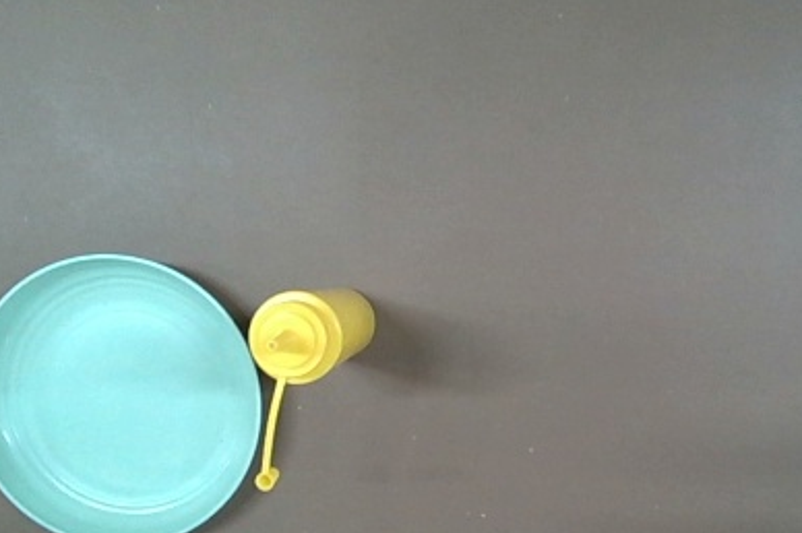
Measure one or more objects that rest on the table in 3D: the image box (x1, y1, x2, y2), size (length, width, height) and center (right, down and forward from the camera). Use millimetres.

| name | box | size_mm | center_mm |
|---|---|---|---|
| yellow squeeze bottle | [248, 289, 374, 492] | [97, 44, 154] | [-42, 61, 476] |

